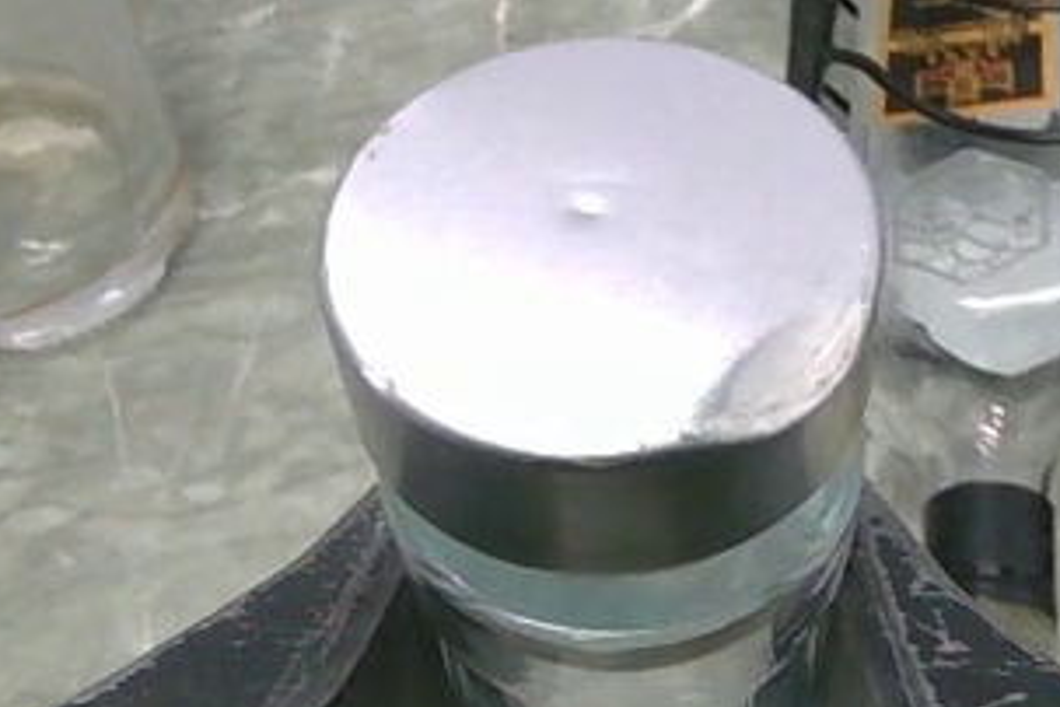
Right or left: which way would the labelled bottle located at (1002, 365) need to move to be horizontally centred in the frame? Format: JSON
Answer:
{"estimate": "left"}
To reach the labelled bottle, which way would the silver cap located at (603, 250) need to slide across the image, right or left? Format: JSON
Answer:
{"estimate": "right"}
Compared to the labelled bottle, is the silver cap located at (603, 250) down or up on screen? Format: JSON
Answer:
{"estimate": "up"}
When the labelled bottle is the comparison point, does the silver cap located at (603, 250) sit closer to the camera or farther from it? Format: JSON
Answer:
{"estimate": "closer"}
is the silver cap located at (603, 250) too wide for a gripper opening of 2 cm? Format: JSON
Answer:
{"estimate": true}
